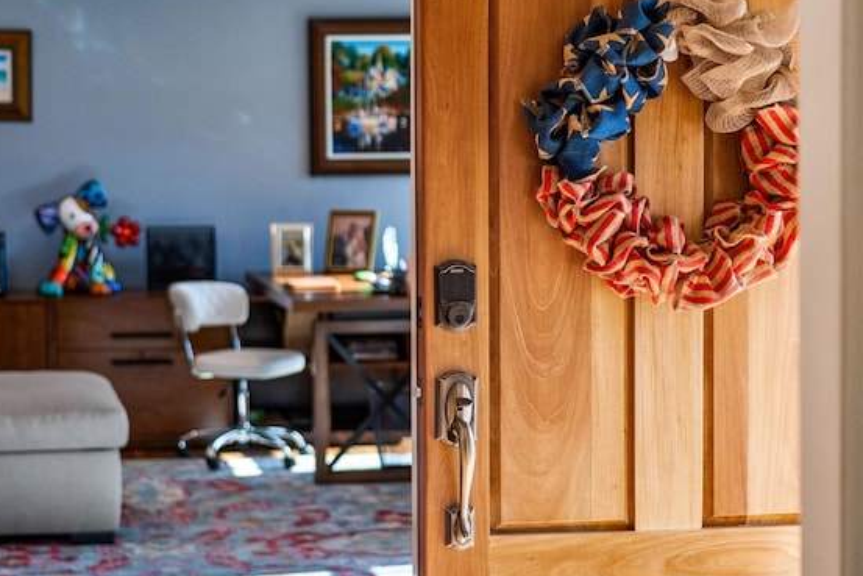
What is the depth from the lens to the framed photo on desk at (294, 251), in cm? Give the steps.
Opposite edges: (291, 222), (291, 274)
Actual span parallel to the image plane ≈ 26.5 cm
Apparent span = 274 − 222 = 52 px
Focal length ≈ 1540 px
Distance from the camera = focal length × actual span / apparent span = 1540 × 26.5 / 52 = 784.8 cm
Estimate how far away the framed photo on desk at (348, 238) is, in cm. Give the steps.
Opposite edges: (351, 210), (351, 273)
Actual span parallel to the image plane ≈ 32.8 cm
Apparent span = 273 − 210 = 63 px
Distance from the camera = focal length × actual span / apparent span = 1540 × 32.8 / 63 = 801.8 cm
